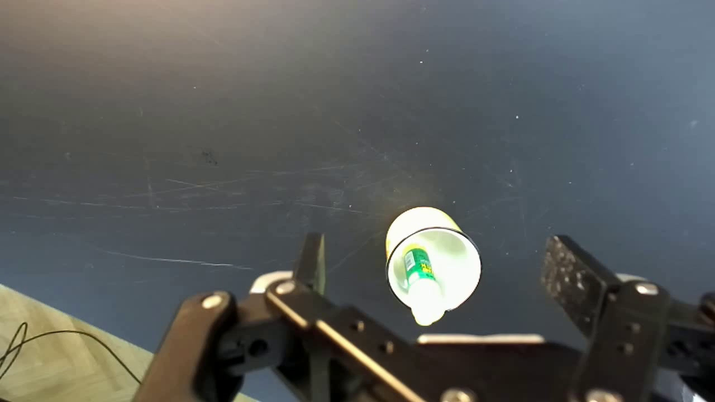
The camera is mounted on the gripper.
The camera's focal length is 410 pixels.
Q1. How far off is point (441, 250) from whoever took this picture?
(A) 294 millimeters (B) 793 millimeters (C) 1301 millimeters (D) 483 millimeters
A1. D

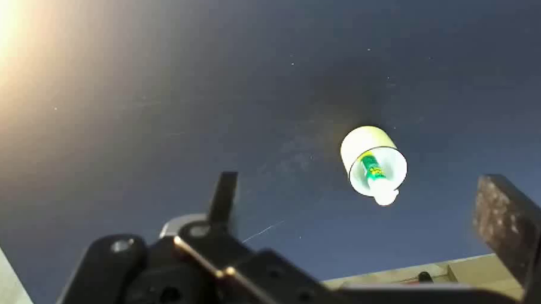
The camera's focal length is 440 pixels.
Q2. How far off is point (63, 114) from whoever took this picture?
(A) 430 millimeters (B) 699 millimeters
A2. B

